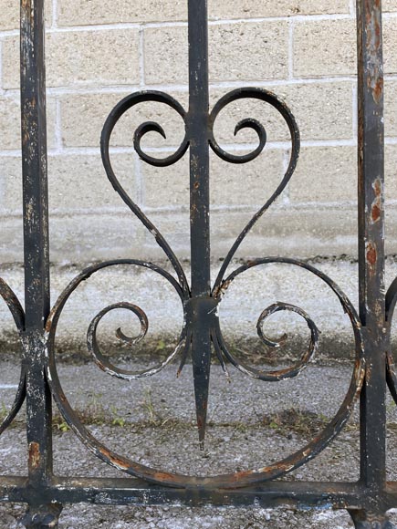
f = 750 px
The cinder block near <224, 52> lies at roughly 2.07m from the camera.
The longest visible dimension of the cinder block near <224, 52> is 0.39m.
